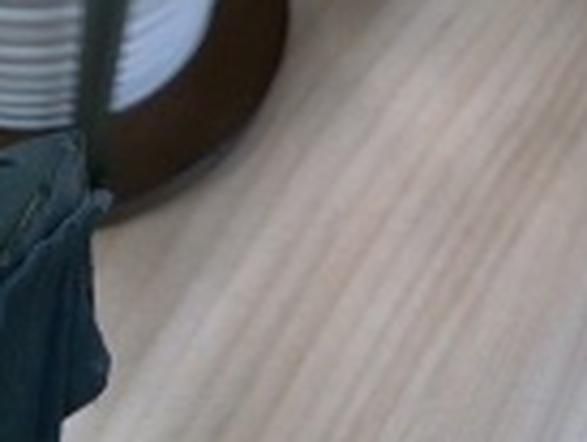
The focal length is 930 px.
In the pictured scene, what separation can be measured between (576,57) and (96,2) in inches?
5.71

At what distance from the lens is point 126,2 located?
0.122 metres

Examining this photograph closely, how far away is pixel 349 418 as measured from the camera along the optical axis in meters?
0.181

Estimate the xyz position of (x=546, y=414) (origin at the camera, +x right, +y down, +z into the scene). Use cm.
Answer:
(5.1, 3.9, 19.1)

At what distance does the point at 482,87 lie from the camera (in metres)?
0.218

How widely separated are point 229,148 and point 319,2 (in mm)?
45

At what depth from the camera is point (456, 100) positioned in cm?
21.5

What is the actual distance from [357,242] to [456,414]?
0.130 feet

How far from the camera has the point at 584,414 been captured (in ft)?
0.632

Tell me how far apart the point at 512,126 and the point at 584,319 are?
0.154ft

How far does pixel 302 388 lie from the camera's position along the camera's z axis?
18.1 centimetres

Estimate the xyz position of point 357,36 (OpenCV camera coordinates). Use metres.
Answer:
(0.015, -0.043, 0.215)

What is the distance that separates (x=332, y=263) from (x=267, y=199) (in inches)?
0.74

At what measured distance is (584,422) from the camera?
192 millimetres

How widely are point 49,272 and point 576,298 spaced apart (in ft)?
0.475

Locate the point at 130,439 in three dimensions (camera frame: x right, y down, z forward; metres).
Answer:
(-0.030, 0.040, 0.170)

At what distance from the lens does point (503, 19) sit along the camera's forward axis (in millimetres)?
227

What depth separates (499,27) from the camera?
0.741ft
